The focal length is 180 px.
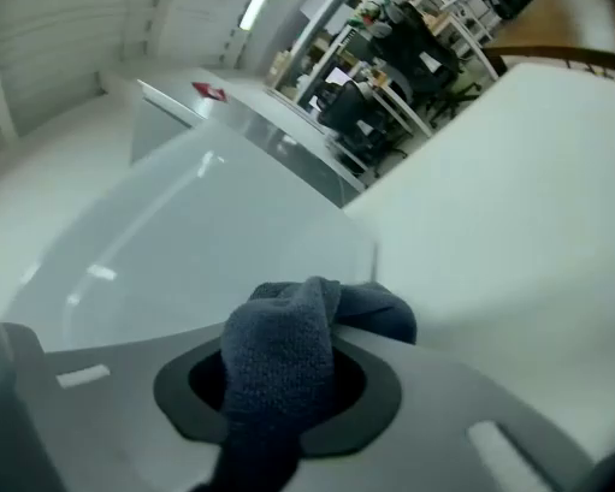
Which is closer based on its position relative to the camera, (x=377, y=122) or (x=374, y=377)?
(x=374, y=377)

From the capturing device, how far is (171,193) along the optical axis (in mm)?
111

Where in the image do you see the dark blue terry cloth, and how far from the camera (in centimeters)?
[279, 349], 6.2 centimeters

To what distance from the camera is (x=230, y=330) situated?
6.6 cm

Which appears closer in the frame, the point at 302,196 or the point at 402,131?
the point at 302,196

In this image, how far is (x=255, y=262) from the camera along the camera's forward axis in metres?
0.14

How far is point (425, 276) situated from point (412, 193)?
0.14 metres

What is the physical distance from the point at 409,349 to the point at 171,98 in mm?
718

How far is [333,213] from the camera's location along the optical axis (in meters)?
0.21

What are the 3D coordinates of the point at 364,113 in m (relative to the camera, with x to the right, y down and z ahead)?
(0.591, -1.280, 1.495)

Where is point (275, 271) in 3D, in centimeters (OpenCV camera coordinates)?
(-2.7, 2.1, 14.7)

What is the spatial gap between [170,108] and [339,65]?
264.5cm

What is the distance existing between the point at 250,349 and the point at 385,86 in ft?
6.16

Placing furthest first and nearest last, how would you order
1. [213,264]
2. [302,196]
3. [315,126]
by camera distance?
[315,126] > [302,196] > [213,264]

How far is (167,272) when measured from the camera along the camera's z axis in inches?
3.95

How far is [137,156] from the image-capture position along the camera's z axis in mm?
470

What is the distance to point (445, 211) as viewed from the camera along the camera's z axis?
183 mm

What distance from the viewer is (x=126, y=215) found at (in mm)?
88
